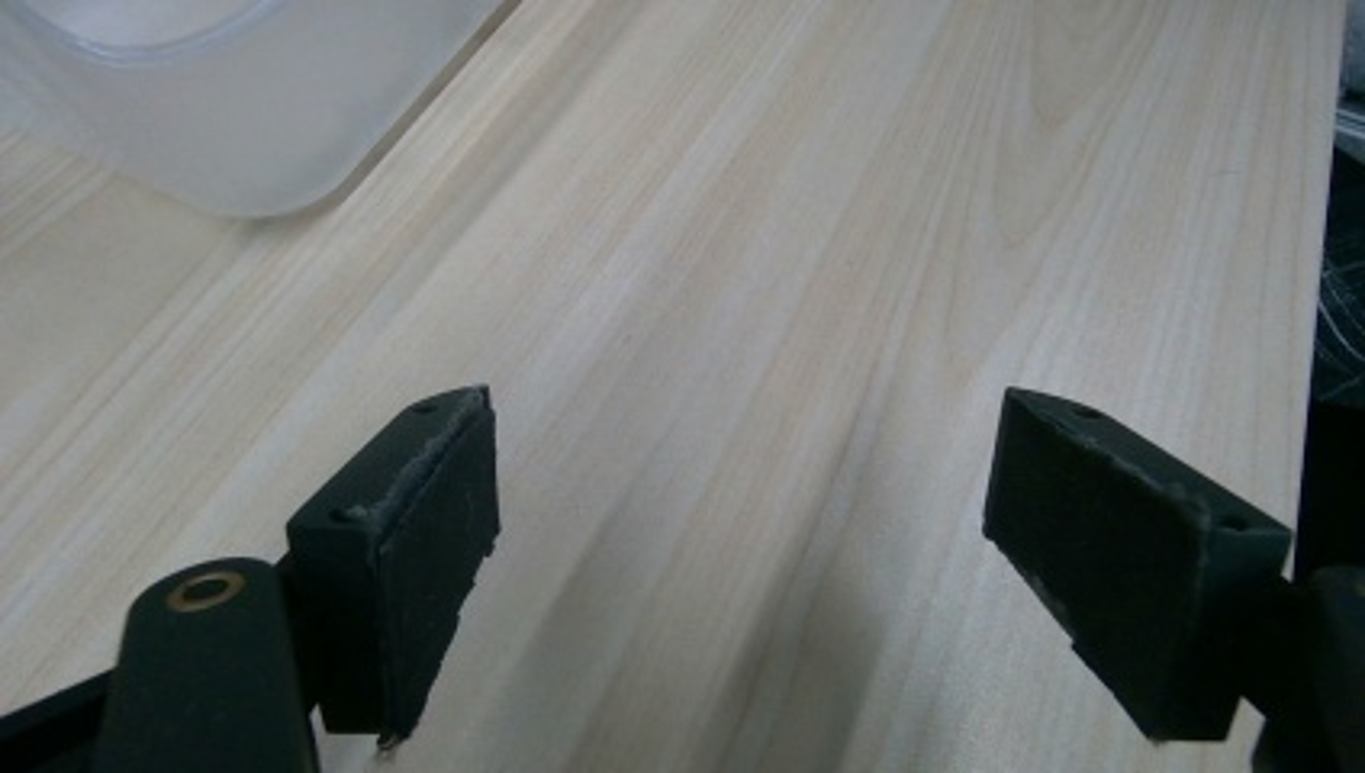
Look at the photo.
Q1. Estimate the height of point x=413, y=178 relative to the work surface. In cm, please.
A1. 0 centimeters

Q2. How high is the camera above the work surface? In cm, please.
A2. 13 centimeters

